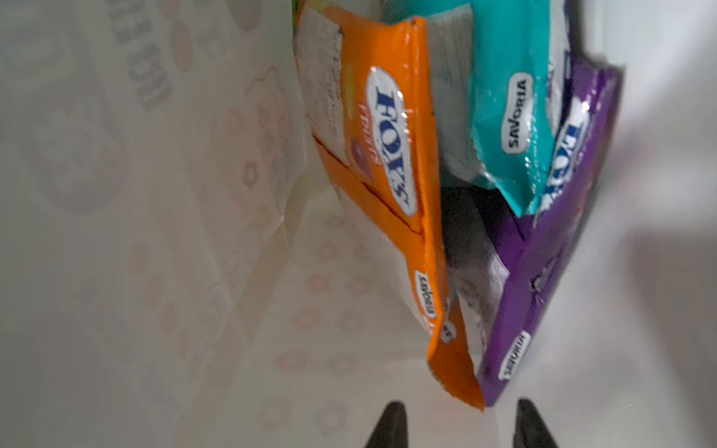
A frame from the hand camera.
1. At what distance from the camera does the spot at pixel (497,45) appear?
The depth is 100 millimetres.
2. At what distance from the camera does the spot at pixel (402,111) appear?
The depth is 110 millimetres.
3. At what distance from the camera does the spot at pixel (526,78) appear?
The depth is 98 millimetres.
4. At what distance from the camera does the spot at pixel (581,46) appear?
The depth is 104 millimetres.
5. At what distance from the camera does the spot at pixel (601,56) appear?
The depth is 97 millimetres.
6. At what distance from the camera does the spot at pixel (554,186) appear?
The depth is 106 millimetres.
